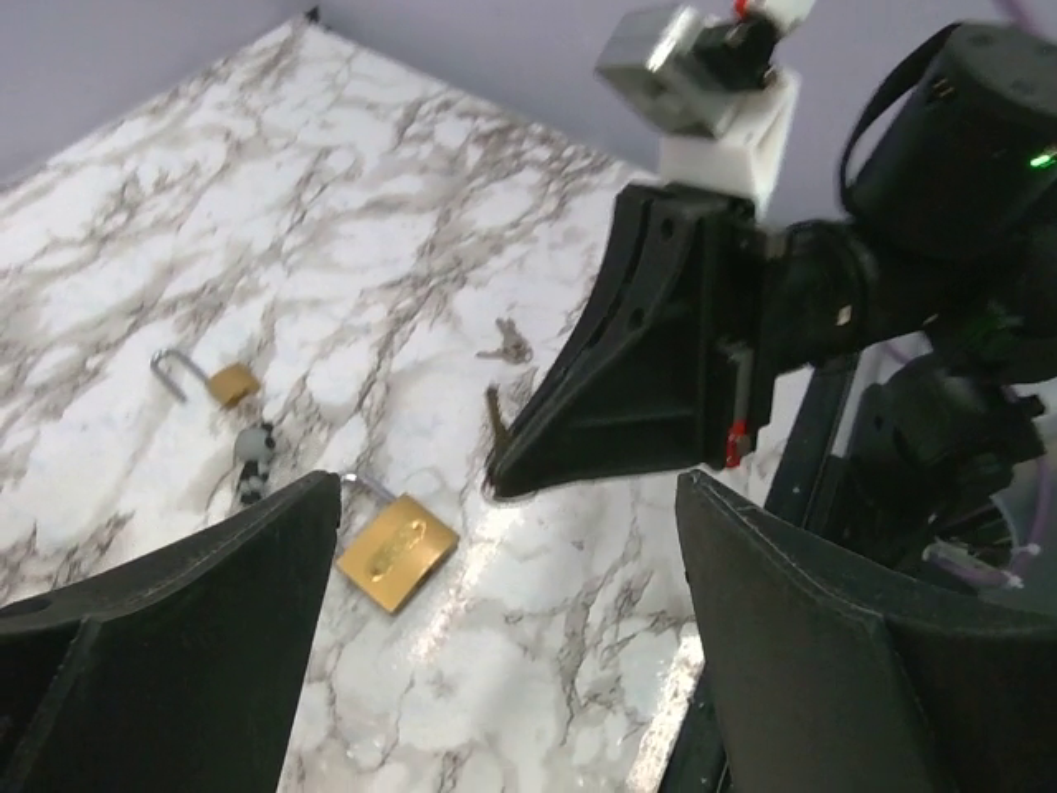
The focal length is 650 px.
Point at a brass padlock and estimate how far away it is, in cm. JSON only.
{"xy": [405, 544], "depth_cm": 42.2}
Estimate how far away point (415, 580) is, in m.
0.41
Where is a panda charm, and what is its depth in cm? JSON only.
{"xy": [255, 445], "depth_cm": 44.1}
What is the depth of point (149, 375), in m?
0.48
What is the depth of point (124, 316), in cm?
51.1
